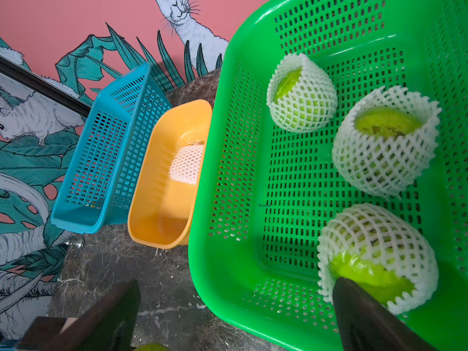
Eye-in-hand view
Operator: how far do I still have to push forward to be even with the green basket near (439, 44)
I need it in cm. No need to be exact.
Robot: 18
Operator: What's the sideways correction so the jaws line up with the green basket (cm)? No need to be exact. Count right as positive.
Robot: 21
Operator: Tell me whether the green basket is above or below the gripper axis in the wrist view, and how far. I need it in cm. No need to be exact. Count up as positive.
Robot: 11
